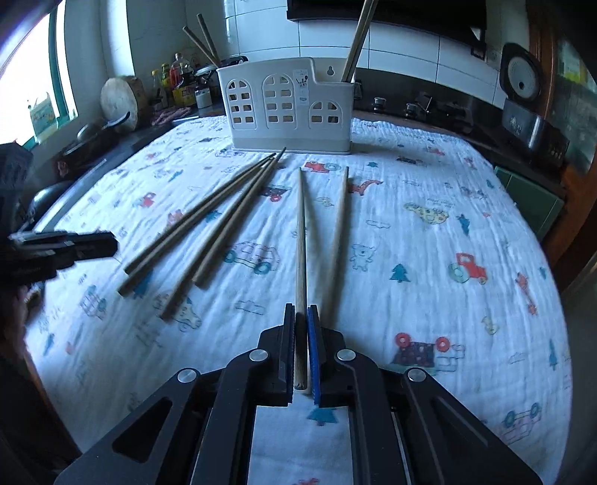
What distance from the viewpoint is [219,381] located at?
6.5cm

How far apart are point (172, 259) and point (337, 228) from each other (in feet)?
0.49

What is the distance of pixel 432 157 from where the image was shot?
30.8 cm

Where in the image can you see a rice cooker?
(522,97)

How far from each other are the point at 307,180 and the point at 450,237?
16.5 centimetres

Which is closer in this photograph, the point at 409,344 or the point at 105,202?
the point at 409,344

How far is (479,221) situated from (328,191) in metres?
0.18

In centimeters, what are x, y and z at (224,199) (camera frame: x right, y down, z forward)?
(-8.1, -6.0, 23.9)

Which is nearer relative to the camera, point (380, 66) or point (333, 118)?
point (333, 118)

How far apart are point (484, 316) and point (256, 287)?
178 millimetres

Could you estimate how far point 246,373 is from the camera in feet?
0.21

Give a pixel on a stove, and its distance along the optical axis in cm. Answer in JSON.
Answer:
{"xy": [428, 108], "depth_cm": 59.9}

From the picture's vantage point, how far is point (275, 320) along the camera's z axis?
0.472 feet

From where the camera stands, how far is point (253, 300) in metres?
0.15

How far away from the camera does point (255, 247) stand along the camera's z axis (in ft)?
0.61

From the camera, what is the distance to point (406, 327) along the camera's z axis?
0.439 ft

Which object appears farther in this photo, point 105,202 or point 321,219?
point 105,202

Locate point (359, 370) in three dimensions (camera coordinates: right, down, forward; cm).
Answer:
(2.0, 3.8, 6.6)

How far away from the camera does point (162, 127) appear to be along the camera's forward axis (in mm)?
662
